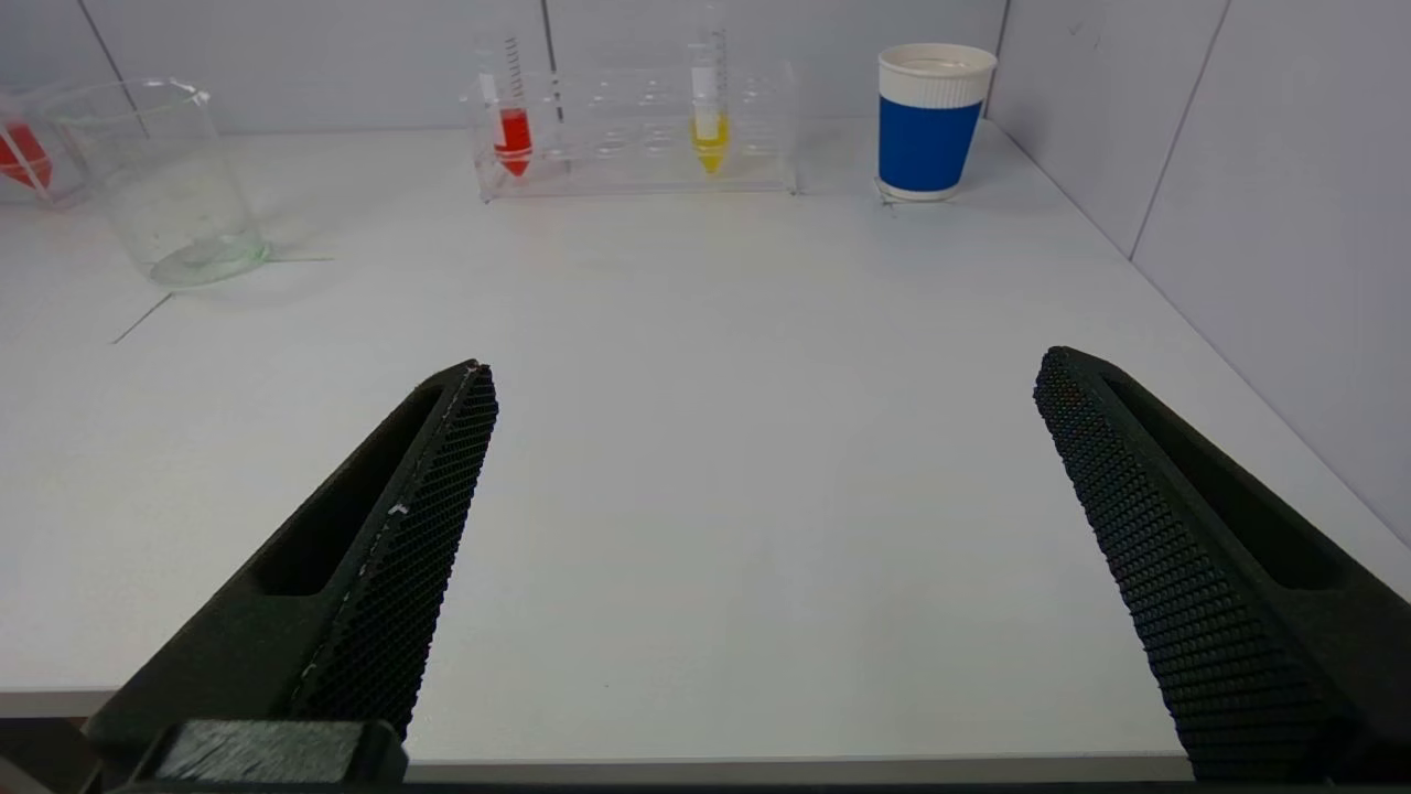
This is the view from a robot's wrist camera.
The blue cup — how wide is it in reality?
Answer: 6.4 cm
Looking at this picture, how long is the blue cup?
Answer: 10.9 cm
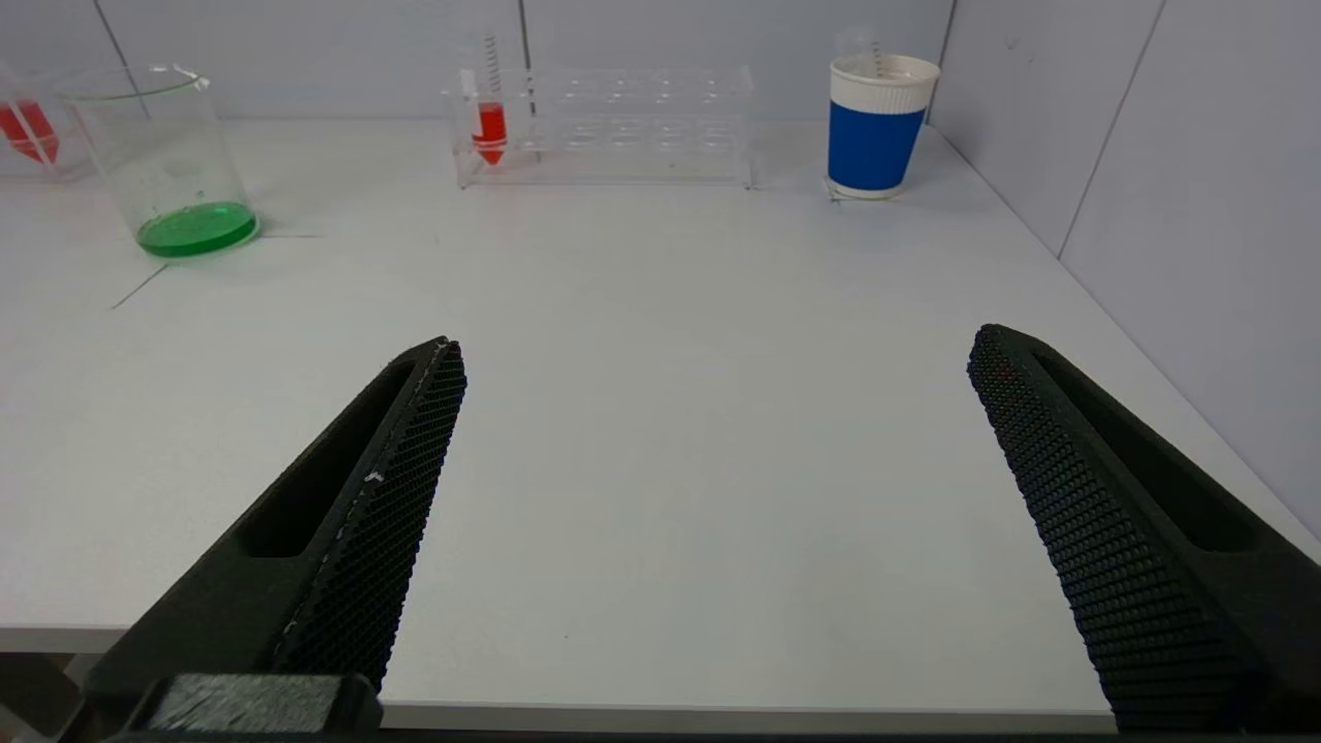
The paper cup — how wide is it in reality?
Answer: 6.4 cm
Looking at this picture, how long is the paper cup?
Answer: 11.0 cm
